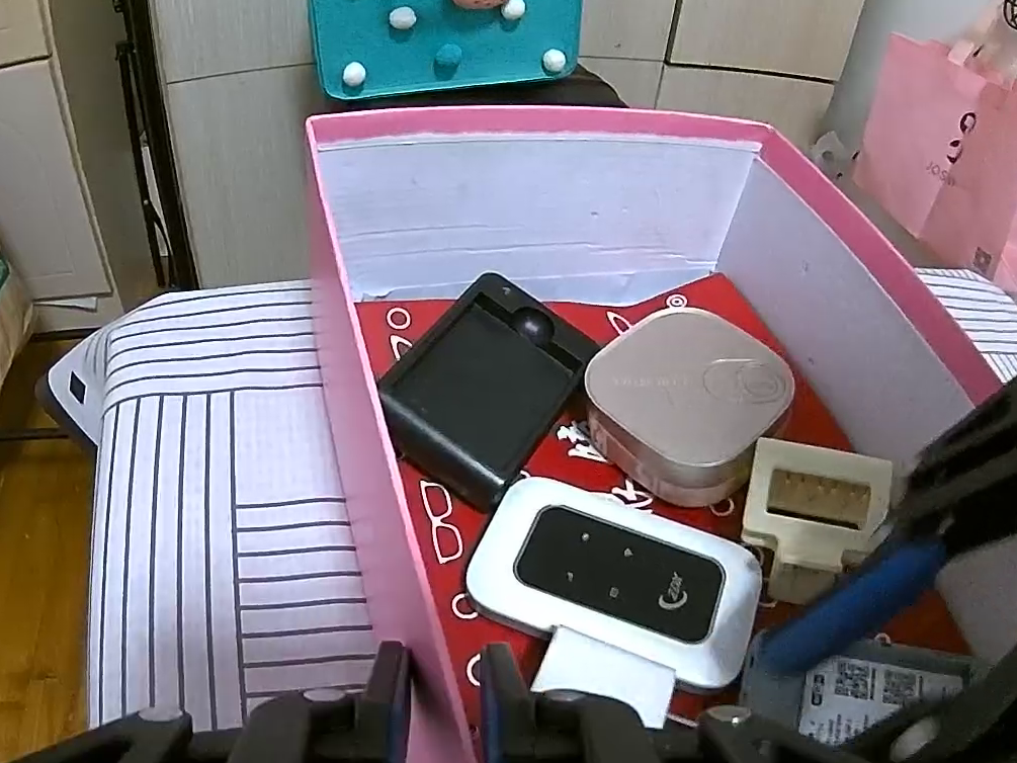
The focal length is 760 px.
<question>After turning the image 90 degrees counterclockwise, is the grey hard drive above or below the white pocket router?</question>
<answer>above</answer>
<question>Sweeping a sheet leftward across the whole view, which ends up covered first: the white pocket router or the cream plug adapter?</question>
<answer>the cream plug adapter</answer>
